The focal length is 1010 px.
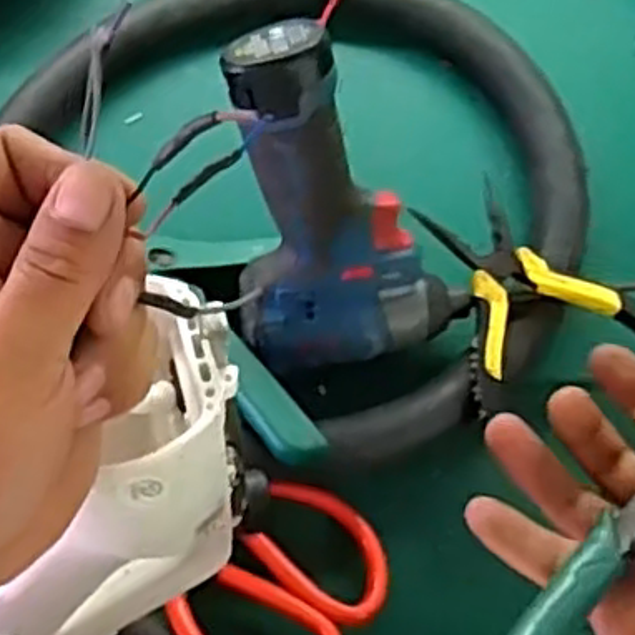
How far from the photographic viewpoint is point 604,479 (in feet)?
1.330

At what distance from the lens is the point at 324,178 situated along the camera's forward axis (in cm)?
49.5

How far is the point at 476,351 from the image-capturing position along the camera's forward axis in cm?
56.0

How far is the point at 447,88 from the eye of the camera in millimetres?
650

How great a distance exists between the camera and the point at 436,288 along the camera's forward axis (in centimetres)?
55.6

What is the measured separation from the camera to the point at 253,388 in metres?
0.512

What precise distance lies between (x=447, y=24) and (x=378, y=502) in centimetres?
29.5

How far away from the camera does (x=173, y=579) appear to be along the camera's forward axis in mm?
462

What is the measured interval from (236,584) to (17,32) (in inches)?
14.71

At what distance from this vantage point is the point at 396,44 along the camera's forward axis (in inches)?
25.28

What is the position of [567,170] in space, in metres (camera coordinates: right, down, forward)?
(0.142, -0.086, 0.606)

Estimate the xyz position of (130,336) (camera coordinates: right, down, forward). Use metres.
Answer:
(-0.052, 0.005, 0.278)

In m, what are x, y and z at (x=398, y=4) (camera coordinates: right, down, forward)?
(0.048, -0.194, 0.626)

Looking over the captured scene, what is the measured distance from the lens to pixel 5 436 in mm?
235

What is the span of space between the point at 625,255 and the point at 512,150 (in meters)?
0.094

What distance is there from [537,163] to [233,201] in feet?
0.608
